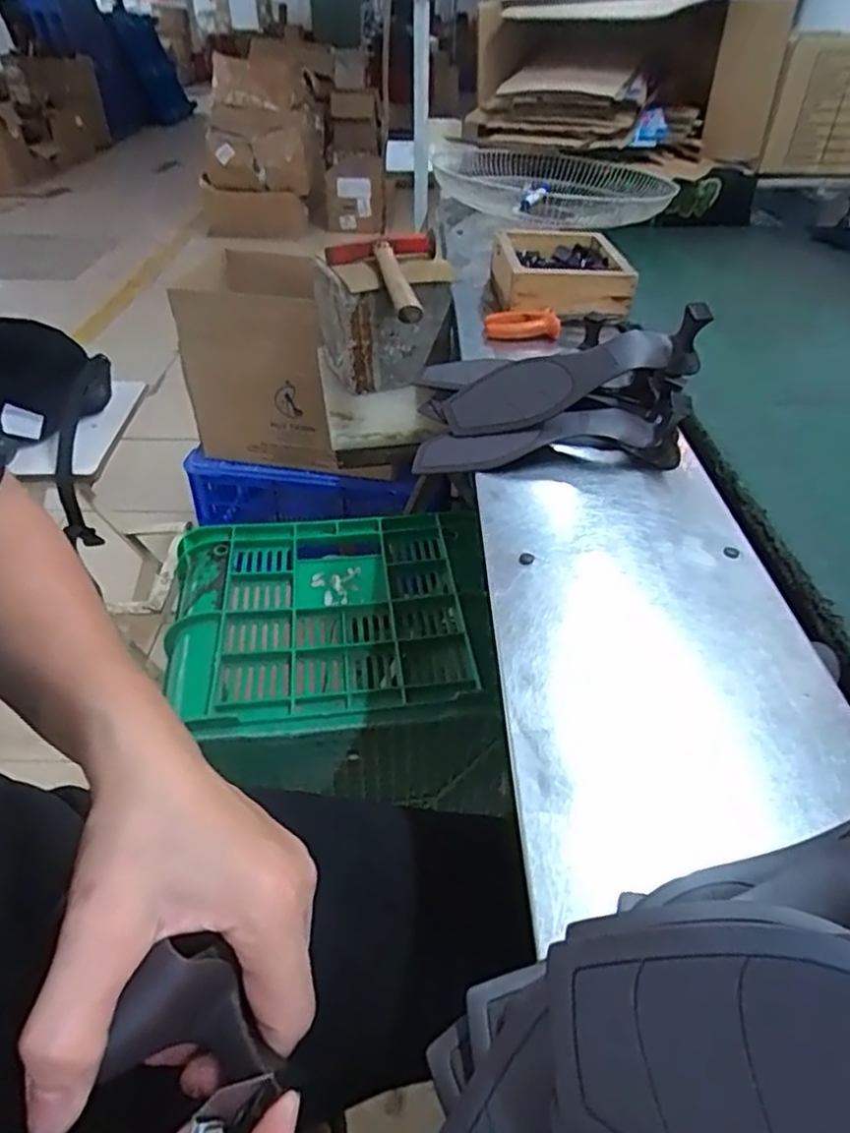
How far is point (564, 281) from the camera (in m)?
0.825
